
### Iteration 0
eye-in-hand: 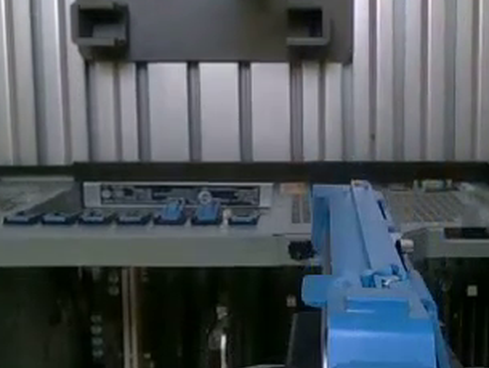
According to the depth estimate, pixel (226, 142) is 49 centimetres from the camera.
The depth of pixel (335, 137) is 48 centimetres.

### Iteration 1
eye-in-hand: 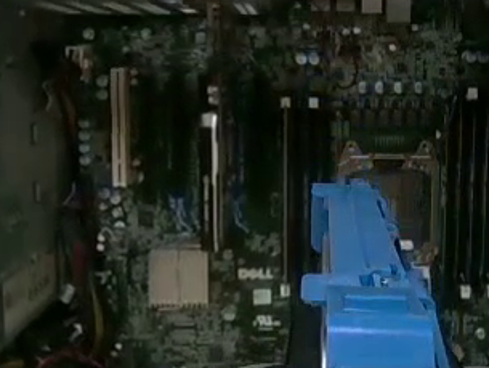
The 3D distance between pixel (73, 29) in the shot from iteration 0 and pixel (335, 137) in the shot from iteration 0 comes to 21 centimetres.

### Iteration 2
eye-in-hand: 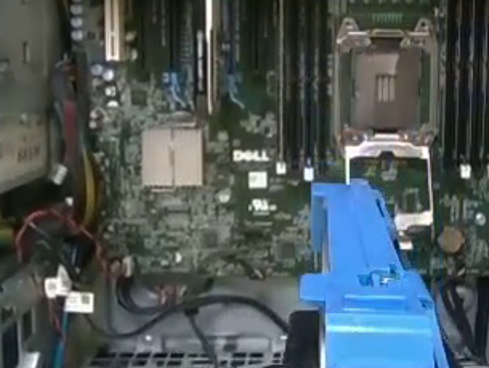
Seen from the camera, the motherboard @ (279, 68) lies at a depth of 46 centimetres.
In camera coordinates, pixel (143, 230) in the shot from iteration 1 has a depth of 49 centimetres.
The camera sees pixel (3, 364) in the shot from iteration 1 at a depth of 45 centimetres.
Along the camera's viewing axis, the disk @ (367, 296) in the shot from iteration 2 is 12 centimetres out.
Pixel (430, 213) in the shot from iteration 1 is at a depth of 47 centimetres.
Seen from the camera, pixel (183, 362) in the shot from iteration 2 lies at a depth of 49 centimetres.
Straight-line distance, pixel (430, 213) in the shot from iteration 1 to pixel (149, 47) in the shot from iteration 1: 24 centimetres.
